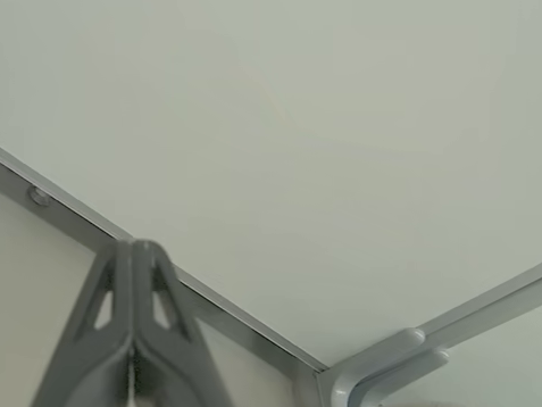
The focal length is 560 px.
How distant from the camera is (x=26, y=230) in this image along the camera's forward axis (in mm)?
705

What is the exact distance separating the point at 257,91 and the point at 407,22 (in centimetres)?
16.0

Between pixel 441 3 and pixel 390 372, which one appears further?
pixel 390 372

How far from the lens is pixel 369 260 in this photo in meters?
0.822

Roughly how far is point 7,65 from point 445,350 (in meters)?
0.779

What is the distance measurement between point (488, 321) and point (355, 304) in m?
0.203

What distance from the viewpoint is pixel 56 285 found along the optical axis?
2.255ft

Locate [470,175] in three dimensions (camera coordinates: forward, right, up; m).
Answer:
(0.746, 0.233, 0.033)

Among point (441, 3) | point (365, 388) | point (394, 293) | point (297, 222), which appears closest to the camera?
point (441, 3)

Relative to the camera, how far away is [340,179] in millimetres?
726

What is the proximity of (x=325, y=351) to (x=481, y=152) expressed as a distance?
15.75 inches

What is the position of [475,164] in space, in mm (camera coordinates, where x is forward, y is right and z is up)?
(736, 235, 46)

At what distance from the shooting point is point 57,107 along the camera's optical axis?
24.23 inches

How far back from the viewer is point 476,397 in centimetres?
104.3

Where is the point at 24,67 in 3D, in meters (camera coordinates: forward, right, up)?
(0.580, -0.270, 0.156)

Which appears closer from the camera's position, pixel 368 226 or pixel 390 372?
pixel 368 226

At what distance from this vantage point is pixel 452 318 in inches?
35.99

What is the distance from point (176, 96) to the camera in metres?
0.628

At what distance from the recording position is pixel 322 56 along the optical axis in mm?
623

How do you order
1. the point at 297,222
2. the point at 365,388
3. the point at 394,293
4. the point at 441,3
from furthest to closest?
the point at 365,388
the point at 394,293
the point at 297,222
the point at 441,3

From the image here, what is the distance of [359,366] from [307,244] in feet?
0.900

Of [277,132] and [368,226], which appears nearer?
[277,132]

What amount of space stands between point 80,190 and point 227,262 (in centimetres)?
23.6
